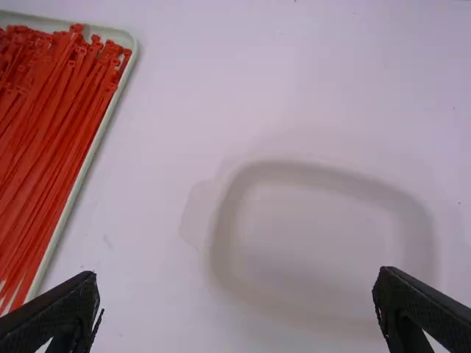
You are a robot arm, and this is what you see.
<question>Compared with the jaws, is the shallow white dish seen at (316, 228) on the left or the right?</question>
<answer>right</answer>
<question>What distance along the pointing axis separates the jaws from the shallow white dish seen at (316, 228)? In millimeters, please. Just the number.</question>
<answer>160</answer>
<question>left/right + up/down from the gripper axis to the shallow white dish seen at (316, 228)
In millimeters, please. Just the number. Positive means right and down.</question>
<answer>(76, 91)</answer>
